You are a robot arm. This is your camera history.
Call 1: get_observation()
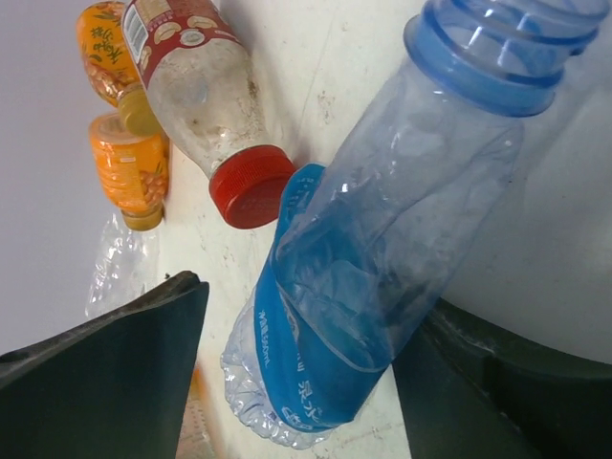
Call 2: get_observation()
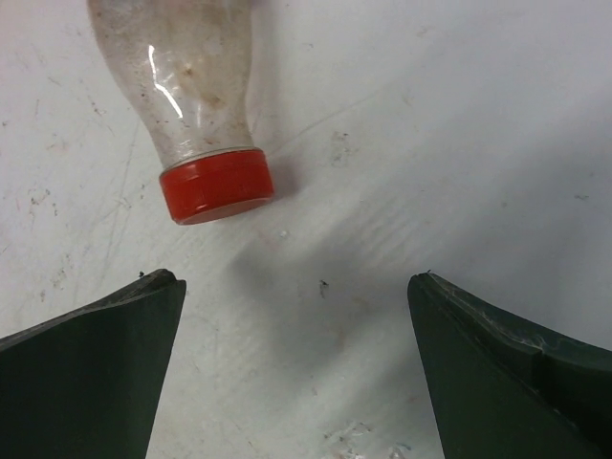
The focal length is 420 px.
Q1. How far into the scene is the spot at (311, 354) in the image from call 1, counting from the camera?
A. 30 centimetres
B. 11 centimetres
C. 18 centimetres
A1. B. 11 centimetres

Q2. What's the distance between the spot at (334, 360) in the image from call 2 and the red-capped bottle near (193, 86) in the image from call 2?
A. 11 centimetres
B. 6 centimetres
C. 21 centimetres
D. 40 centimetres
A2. A. 11 centimetres

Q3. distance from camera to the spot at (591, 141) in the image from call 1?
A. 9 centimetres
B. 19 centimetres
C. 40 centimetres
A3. A. 9 centimetres

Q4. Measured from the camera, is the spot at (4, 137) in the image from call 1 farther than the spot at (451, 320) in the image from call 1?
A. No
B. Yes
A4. B. Yes

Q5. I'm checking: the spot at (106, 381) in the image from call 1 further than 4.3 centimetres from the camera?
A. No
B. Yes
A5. B. Yes

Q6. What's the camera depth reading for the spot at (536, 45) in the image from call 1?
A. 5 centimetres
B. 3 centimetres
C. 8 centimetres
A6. C. 8 centimetres

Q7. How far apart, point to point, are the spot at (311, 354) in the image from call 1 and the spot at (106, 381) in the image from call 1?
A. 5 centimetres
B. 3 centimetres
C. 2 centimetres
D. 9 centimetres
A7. A. 5 centimetres

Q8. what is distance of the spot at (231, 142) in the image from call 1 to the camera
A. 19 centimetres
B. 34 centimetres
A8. A. 19 centimetres

